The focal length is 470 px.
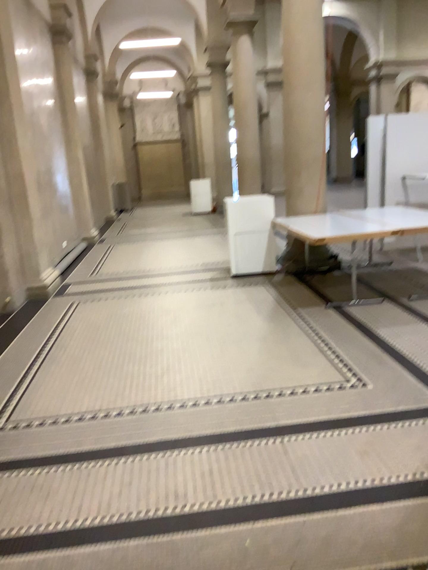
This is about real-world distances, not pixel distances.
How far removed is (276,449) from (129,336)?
227 cm

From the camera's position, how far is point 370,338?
4.02 metres

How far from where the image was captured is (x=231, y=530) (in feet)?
6.61

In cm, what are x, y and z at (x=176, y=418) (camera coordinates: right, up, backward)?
(-23, -87, -296)

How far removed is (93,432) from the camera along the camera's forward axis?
2867mm

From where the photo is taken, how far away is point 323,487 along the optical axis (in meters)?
2.23

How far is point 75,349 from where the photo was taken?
4246 millimetres

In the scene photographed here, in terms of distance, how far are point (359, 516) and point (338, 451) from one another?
1.58 ft

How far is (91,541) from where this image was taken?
2.00m

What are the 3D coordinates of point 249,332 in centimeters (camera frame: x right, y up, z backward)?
(34, -49, -441)

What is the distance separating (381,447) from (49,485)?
1.73 meters

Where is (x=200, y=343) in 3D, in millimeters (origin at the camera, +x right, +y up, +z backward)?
(-110, -568, -4199)

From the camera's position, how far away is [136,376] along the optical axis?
11.8 feet

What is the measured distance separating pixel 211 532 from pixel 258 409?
1.05 meters

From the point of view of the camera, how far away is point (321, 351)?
3.83 meters

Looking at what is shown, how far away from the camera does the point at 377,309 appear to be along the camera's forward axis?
15.5ft

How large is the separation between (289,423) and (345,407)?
390 millimetres

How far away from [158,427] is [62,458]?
57cm
